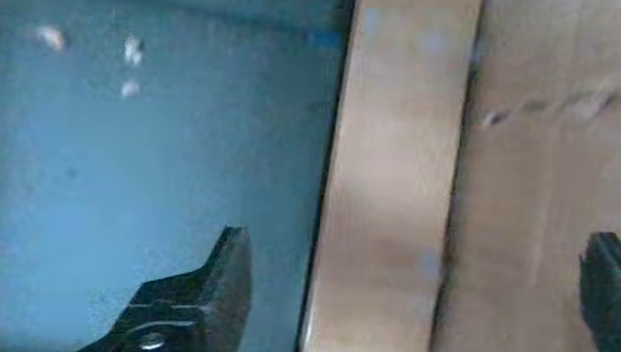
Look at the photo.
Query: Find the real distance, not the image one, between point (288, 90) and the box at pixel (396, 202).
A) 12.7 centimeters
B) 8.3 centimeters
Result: B
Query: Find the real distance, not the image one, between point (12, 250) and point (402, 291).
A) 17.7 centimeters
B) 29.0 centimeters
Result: A
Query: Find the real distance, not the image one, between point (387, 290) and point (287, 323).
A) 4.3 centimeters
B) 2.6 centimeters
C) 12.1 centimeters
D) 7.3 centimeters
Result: D
